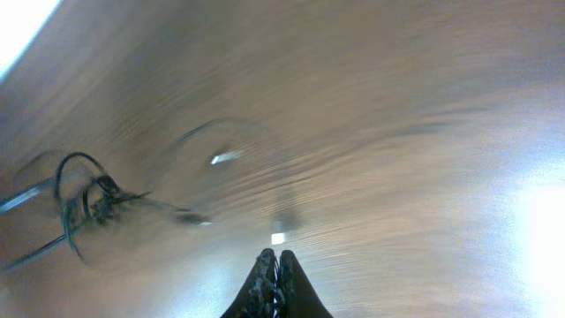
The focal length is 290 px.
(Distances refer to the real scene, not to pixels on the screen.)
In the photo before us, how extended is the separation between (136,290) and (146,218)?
169mm

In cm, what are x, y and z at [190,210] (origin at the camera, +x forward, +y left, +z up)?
(44.3, 13.9, -8.1)

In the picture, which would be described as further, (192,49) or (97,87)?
(97,87)

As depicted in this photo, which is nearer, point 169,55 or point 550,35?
point 550,35

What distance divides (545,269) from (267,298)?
1.094 ft

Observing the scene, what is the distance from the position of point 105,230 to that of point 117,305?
17.0cm

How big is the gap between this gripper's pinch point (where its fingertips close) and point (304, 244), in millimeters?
289

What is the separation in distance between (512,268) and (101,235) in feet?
2.118

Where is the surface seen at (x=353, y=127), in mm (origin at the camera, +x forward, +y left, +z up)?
(314, -81, 34)

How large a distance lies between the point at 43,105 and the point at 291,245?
542 millimetres

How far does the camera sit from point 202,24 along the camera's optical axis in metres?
0.364

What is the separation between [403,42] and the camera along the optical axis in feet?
0.910

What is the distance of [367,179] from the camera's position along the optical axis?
1.050 feet

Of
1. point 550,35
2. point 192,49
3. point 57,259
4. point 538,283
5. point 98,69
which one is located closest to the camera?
point 550,35

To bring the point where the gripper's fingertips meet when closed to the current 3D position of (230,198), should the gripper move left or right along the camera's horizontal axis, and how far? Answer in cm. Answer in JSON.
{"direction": "left", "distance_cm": 6.9}

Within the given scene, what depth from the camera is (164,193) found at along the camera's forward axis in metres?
0.458

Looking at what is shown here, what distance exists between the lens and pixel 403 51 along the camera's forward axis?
27.9 cm

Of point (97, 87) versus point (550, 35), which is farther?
point (97, 87)

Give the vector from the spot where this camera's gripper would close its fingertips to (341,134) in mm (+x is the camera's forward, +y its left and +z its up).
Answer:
(226, -69, 61)

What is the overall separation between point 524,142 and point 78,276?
81.3cm

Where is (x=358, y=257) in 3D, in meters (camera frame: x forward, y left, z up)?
(0.344, -0.095, -0.119)

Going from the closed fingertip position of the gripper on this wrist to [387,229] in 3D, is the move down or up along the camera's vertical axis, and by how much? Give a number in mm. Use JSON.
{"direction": "down", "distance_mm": 45}

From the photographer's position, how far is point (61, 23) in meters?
0.474

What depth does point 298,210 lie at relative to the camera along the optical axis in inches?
14.33

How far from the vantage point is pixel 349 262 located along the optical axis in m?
0.351

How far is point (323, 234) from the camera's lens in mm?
357

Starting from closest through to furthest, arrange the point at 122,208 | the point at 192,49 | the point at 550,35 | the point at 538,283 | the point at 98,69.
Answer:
the point at 550,35 < the point at 538,283 < the point at 192,49 < the point at 98,69 < the point at 122,208
